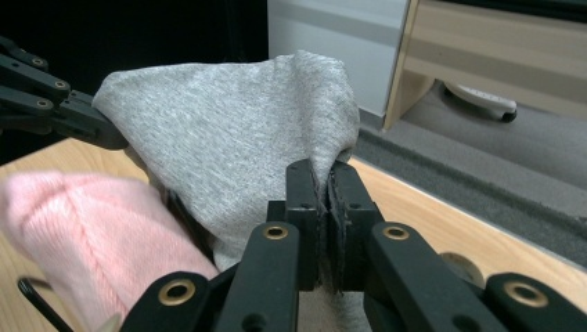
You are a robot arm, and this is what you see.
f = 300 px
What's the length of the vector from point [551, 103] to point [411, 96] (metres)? They're about 0.62 m apart.
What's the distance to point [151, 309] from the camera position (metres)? I'd estimate 0.05 m.
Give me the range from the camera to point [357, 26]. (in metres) Roughly 1.29 m.
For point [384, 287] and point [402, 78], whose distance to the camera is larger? Point [402, 78] sits farther back.
